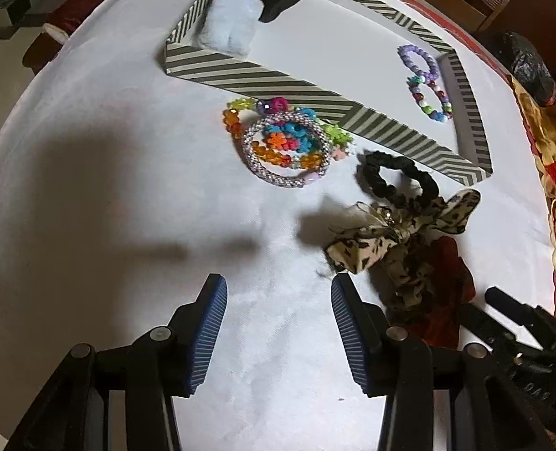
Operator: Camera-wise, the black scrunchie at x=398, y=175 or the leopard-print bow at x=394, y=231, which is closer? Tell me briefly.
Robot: Pretty sure it's the leopard-print bow.
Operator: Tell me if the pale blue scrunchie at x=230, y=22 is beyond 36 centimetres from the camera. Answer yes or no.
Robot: no
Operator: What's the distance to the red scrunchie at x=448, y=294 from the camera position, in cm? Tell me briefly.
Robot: The red scrunchie at x=448, y=294 sits about 19.8 centimetres away.
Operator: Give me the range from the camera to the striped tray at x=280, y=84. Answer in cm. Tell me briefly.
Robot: Looks like 18.4 centimetres.
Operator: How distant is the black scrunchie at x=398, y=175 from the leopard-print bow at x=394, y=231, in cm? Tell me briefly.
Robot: Looks like 6.5 centimetres.
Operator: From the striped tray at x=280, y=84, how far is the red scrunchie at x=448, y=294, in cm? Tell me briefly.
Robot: About 21.4 centimetres, straight-line.
